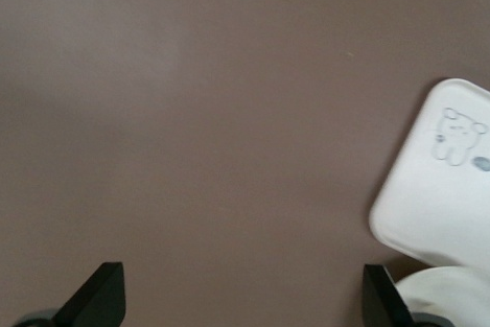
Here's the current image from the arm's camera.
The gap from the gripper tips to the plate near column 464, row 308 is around 44.6 cm.
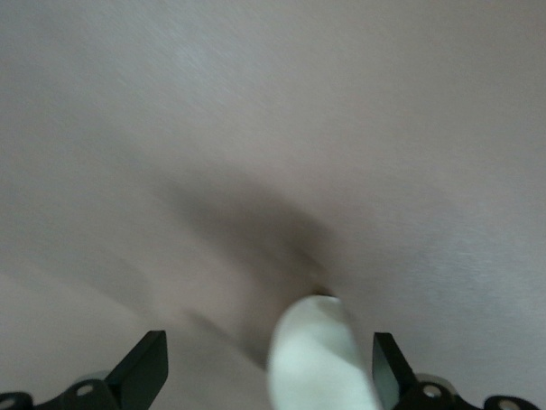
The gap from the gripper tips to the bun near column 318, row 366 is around 2.8 cm.
